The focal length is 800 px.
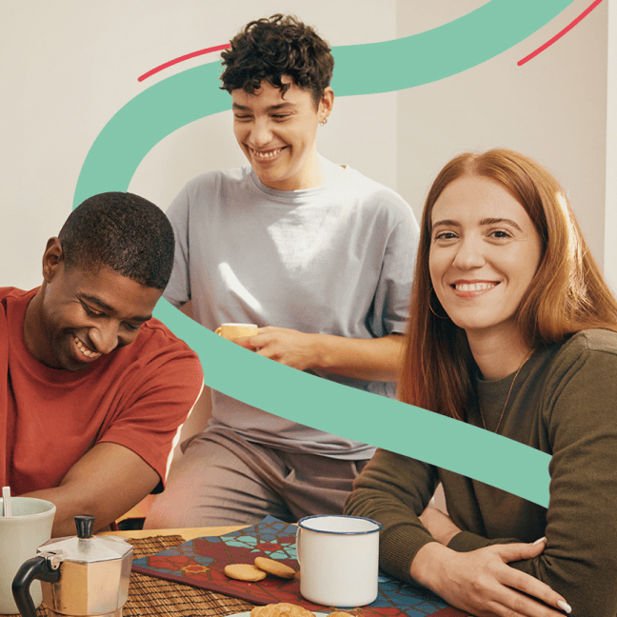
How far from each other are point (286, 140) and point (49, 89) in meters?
0.57

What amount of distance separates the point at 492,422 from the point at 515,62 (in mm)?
834

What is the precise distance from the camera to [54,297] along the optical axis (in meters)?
1.33

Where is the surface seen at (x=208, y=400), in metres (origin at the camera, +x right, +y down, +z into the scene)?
(-0.26, 0.24, 2.09)

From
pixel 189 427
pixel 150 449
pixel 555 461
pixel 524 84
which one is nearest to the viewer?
pixel 555 461

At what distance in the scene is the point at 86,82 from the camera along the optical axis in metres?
1.90

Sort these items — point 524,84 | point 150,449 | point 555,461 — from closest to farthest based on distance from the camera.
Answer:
1. point 555,461
2. point 150,449
3. point 524,84

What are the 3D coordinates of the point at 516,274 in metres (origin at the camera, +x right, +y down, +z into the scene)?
(0.33, -0.05, 1.29)

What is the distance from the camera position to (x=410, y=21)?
1905mm

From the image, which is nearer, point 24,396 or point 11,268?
point 24,396

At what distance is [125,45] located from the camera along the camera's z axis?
1.92 metres

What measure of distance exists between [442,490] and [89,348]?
2.08 feet

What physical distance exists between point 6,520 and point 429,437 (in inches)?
26.4

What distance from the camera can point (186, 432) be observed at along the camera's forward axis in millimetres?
2079

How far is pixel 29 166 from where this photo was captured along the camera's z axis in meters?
1.88

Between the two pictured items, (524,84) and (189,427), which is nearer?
(524,84)

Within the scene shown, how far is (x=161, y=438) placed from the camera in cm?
133

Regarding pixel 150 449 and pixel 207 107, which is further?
pixel 207 107

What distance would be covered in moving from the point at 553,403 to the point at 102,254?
73 centimetres

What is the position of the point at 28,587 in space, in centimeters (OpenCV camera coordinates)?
(-23, 23, 64)

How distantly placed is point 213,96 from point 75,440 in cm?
100

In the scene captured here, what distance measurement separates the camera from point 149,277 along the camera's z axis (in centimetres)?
129

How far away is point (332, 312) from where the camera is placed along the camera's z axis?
196 centimetres
